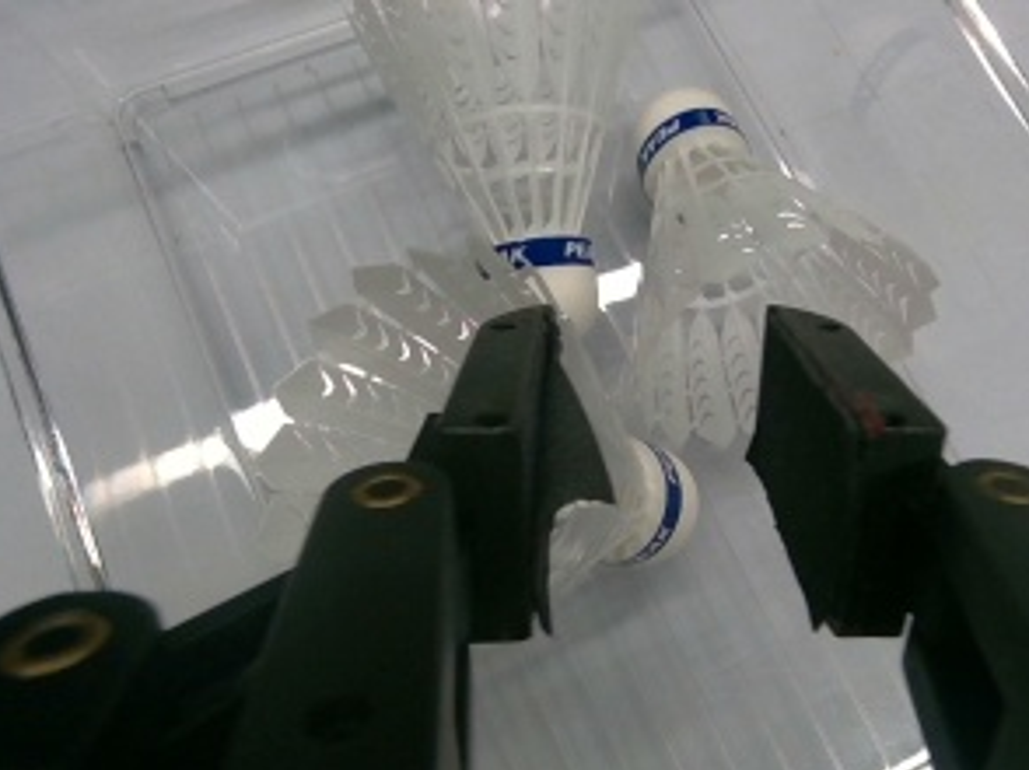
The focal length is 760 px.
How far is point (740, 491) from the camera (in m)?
0.18
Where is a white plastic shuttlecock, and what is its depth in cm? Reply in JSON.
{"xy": [761, 243], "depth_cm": 15.4}
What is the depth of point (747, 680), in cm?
16.9
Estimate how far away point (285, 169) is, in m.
0.19
